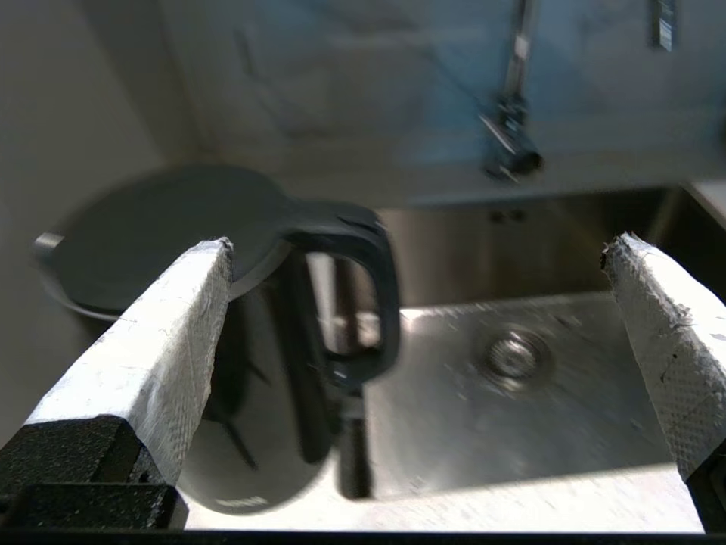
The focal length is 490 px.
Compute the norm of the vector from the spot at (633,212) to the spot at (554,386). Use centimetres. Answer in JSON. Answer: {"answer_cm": 24.6}
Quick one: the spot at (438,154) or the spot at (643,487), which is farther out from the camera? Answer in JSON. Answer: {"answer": "spot at (438,154)"}
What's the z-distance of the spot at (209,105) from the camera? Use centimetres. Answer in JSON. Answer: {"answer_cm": 55.4}
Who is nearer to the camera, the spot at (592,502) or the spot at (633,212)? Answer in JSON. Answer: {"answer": "spot at (592,502)"}
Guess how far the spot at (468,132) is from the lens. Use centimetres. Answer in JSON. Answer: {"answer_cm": 61.6}
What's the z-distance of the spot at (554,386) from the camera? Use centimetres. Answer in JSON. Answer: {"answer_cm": 63.3}
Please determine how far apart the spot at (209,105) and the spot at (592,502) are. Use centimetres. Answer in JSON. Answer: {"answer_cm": 54.0}
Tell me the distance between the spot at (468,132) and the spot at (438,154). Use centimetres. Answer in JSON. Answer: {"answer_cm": 4.6}
